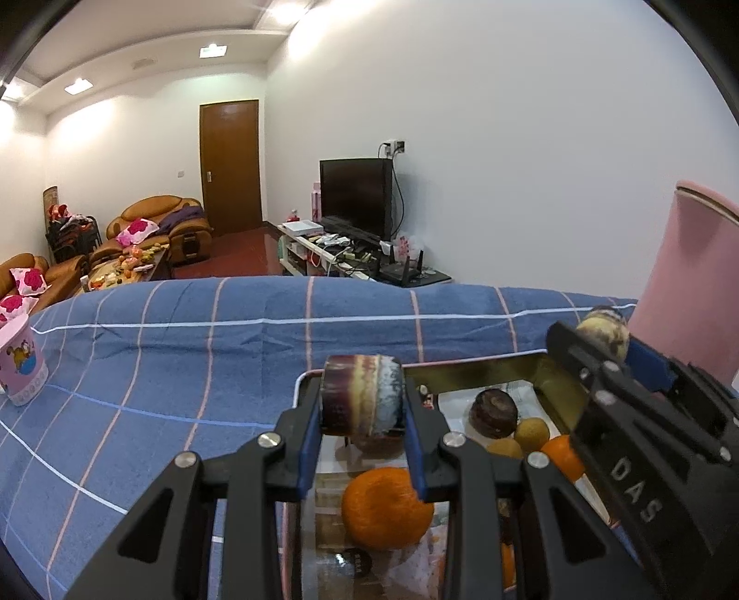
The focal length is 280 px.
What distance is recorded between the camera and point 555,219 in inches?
31.18

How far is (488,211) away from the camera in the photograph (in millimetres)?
1036

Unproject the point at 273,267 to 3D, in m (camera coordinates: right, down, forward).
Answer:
(-0.859, -0.475, 2.659)

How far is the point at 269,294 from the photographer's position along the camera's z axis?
0.243 metres

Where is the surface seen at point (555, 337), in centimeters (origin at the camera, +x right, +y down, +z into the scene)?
(9.1, 1.0, 11.0)

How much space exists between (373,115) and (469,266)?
1128 mm

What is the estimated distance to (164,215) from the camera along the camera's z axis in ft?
9.026

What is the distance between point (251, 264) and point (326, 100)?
5.806 feet

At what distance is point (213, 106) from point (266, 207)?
6.108ft

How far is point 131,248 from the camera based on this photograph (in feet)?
7.208

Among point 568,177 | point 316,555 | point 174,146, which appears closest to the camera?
point 316,555

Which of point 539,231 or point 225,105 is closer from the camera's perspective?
point 539,231

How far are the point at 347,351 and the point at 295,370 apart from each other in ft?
0.145

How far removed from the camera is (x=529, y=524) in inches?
1.84

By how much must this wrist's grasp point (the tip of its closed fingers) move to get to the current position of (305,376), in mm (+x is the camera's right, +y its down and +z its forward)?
(-35, 4, 43)

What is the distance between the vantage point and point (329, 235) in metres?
1.840

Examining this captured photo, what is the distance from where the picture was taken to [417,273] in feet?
4.144

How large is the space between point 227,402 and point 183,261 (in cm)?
315.3

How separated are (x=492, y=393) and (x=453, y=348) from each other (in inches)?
2.09

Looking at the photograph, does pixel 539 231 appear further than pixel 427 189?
No

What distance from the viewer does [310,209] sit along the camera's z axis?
2572 mm

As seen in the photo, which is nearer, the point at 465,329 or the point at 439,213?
the point at 465,329

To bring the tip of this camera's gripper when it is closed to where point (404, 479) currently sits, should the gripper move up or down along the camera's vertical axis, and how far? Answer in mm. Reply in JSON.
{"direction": "down", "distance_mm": 46}

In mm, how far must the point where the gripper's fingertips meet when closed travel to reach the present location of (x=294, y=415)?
45

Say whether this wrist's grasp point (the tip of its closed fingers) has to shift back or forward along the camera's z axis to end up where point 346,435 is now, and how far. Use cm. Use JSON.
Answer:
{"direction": "back", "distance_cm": 3.1}

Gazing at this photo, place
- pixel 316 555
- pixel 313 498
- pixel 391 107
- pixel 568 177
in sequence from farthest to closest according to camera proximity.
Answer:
pixel 391 107
pixel 568 177
pixel 313 498
pixel 316 555

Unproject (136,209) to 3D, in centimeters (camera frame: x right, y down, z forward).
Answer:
(-284.7, -134.5, 255.2)
